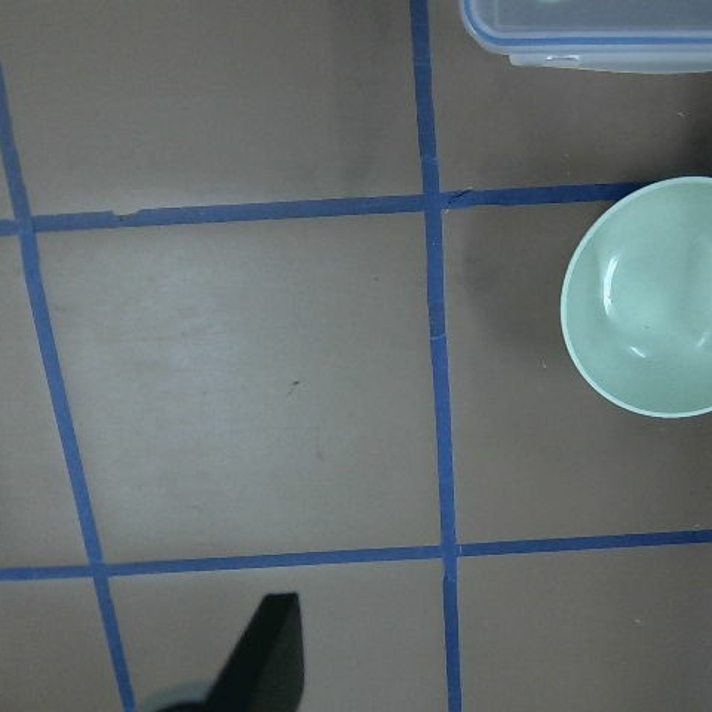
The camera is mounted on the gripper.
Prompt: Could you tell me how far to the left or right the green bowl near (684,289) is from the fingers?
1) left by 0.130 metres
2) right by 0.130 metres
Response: 2

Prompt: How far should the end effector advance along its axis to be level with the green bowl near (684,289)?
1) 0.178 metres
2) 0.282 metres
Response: 2

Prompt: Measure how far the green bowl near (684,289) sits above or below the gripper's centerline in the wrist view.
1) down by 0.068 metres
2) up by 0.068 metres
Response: 2

